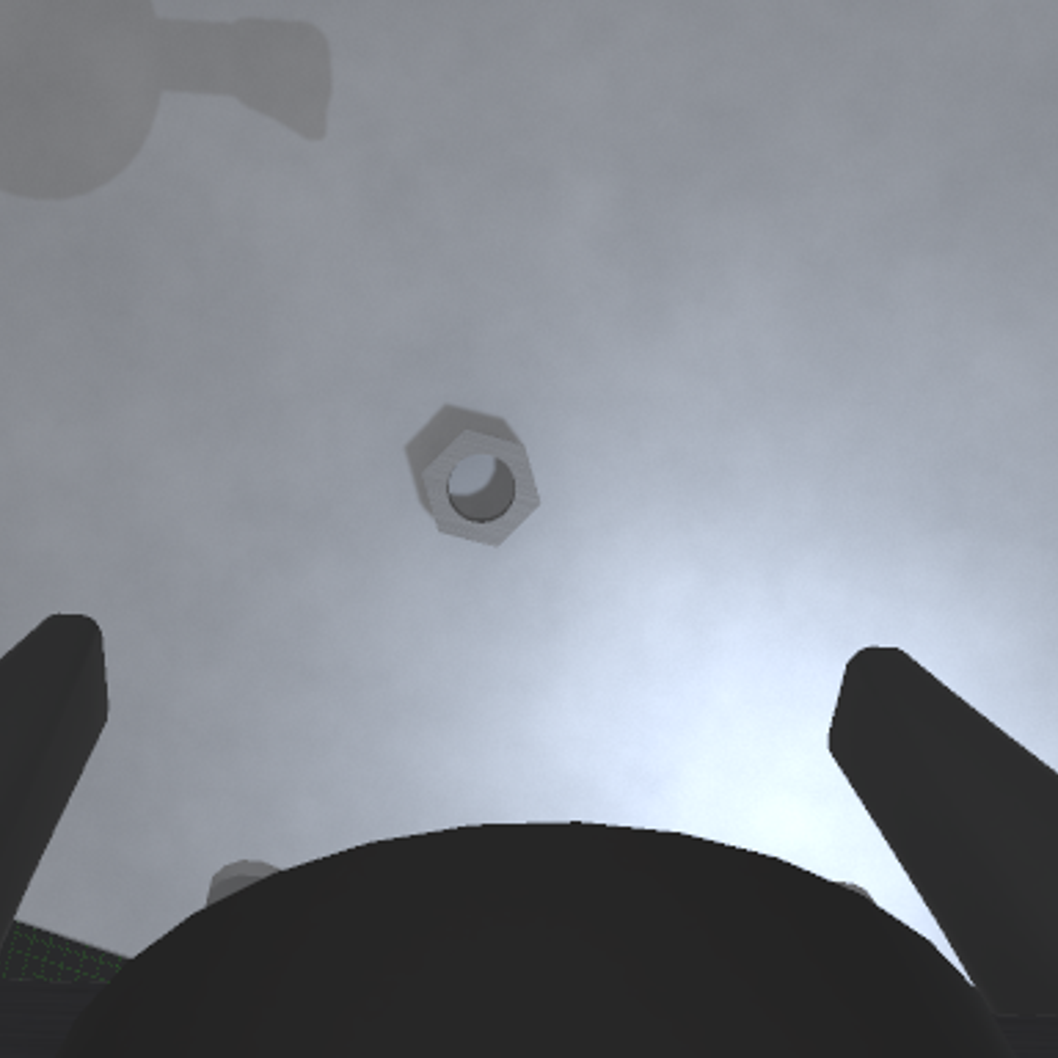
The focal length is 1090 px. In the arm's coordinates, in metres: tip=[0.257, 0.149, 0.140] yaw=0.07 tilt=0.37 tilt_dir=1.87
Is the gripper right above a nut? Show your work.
Nut: at (480, 524)
Spot straight below the gripper: (483, 523)
Offset right in the picture ≈ -0.001 m
Offset up in the picture ≈ 0.000 m
Picture right, in the arm's axes = (cos(yaw), sin(yaw)) = (cos(0.07), sin(0.07)) = (0.998, 0.070)
Picture up, in the arm's axes = (-sin(yaw), cos(yaw)) = (-0.070, 0.998)
Move = offset right * picture right + offset up * picture up = -0.001 * (0.998, 0.070) + 0.000 * (-0.070, 0.998) = (-0.001, 0.000) m
Target = tip + move = (0.257, 0.149) + (-0.001, 0.000) = (0.256, 0.149) m
Distance to move = sqrt((-0.001)^2 + 0.000^2) = 0.001 m
Lined up (within 0.02 m)? 0.001 < 0.02, so yes
